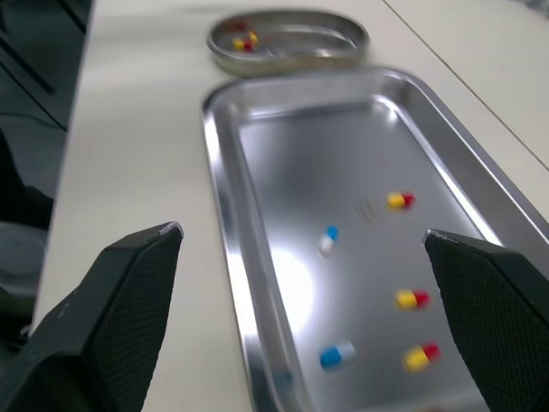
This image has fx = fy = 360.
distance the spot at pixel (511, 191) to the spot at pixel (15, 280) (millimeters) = 436
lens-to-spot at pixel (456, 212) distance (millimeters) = 261
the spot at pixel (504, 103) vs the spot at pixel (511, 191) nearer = spot at pixel (511, 191)
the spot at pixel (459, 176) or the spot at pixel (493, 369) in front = spot at pixel (493, 369)
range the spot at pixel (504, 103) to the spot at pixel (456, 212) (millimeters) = 170
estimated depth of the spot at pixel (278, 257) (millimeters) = 234
